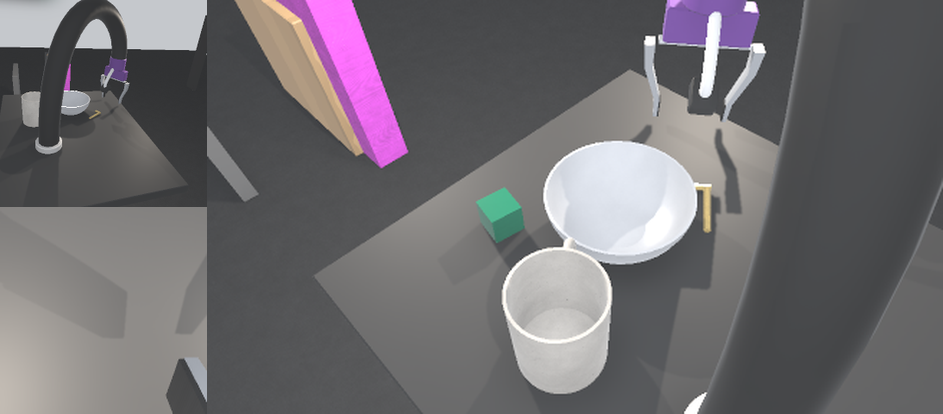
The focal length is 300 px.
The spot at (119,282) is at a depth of 3.9 inches.
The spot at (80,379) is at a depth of 4.5 inches.
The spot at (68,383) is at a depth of 4.5 inches.
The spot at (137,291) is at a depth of 4.0 inches.
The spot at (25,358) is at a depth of 4.2 inches.
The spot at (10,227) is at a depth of 3.3 inches.
